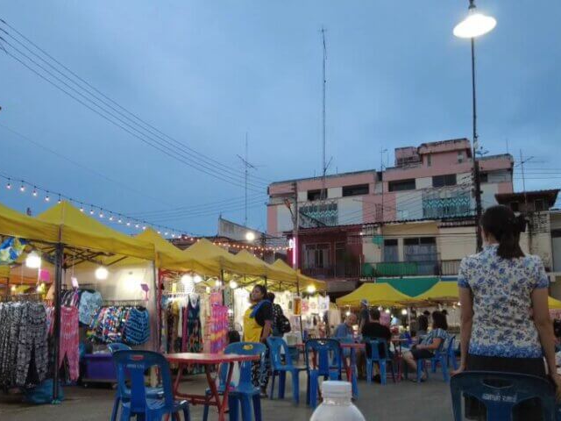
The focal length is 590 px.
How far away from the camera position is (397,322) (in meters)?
25.5

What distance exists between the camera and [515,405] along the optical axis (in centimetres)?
278

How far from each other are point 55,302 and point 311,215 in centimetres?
2980

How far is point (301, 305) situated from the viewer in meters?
17.4

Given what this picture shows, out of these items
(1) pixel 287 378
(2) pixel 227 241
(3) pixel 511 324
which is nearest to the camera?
(3) pixel 511 324

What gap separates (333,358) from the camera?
9548mm

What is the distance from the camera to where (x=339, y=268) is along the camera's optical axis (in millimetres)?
34422

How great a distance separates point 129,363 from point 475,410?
2739 mm

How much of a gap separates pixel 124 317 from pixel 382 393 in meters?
4.58

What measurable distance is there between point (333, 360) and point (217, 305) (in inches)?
144

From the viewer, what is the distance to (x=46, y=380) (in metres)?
7.90

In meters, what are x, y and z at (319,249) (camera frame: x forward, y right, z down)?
(35.47, 2.28, 2.32)

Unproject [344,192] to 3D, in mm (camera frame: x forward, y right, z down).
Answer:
(38014, 4029, -1134)

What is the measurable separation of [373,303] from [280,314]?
988 cm

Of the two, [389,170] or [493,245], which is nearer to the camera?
[493,245]

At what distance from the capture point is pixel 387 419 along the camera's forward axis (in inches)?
292

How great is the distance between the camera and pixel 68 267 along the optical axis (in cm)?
1125

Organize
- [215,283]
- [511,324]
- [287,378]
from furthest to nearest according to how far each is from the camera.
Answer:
[215,283]
[287,378]
[511,324]

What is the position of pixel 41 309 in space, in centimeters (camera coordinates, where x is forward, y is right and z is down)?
(792, -332, 138)

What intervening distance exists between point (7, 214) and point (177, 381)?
3.49 meters

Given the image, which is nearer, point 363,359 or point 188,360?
point 188,360

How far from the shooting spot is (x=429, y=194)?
115 ft
